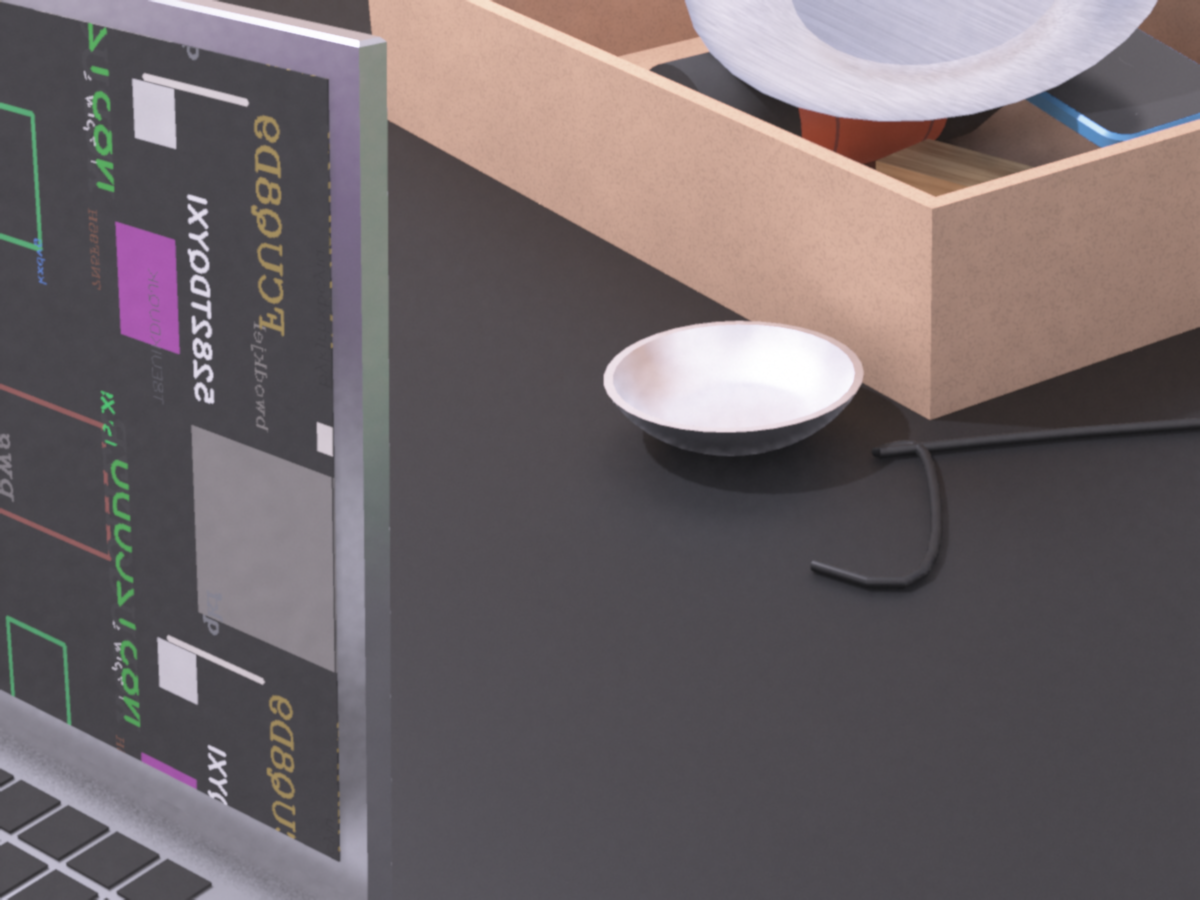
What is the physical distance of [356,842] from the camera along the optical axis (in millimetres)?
566

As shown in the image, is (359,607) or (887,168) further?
(887,168)

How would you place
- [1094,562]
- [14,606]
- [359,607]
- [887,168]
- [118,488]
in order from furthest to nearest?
[887,168] → [1094,562] → [14,606] → [118,488] → [359,607]

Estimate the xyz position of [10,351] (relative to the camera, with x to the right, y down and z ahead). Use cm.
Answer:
(-14.6, -2.4, 60.3)

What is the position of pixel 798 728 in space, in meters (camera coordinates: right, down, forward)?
(0.053, 0.074, 0.648)

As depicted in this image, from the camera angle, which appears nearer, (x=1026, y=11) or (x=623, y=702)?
(x=623, y=702)

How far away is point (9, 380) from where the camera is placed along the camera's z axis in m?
0.607

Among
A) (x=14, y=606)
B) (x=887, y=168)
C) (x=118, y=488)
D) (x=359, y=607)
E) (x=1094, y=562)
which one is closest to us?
(x=359, y=607)

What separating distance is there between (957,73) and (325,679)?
18.59 inches

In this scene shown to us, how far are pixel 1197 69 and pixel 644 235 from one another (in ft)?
0.746

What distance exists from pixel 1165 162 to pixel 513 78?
289mm

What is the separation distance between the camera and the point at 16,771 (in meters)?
0.628

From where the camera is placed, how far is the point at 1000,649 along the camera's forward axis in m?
0.678

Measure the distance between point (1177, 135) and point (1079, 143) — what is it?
0.206 metres

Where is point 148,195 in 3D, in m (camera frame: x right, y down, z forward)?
(-0.102, -0.058, 0.551)

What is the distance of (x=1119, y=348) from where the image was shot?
0.845 meters

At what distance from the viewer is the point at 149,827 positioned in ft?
1.977

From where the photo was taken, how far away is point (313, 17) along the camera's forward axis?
4.138ft

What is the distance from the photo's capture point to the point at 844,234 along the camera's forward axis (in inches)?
32.30

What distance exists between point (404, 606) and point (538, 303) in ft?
0.731

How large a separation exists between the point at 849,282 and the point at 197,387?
1.062ft

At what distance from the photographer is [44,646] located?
0.629 meters

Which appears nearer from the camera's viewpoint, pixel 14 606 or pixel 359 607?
pixel 359 607
